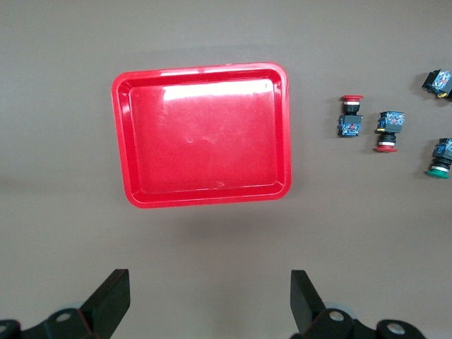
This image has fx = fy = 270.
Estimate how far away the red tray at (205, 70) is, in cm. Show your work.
True span ~ 33.5 cm
Edges: (117, 141), (290, 129)
Span in pixels = sqrt((290 - 117)**2 + (141 - 129)**2) = 173 px
Depth = focal length * true span / span in pixels = 270 * 33.5 / 173 = 52.3 cm
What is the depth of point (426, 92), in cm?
54.6
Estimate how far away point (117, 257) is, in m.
0.617
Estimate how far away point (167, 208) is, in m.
0.592
